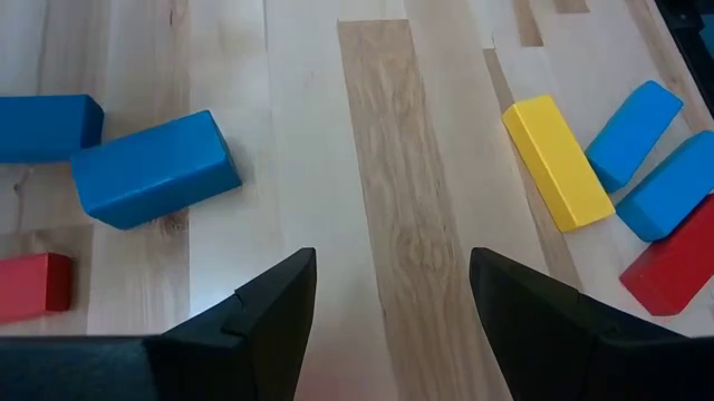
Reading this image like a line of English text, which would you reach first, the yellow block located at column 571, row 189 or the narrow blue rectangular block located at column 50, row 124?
the narrow blue rectangular block
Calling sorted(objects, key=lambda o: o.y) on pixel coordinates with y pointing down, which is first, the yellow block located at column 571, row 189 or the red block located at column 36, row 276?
the yellow block
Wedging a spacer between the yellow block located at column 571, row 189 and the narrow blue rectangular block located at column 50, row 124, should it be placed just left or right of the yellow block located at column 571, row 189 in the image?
left
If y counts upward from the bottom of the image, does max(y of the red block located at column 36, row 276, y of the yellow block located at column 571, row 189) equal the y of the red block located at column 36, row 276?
no
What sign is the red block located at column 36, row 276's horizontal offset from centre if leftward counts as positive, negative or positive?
positive
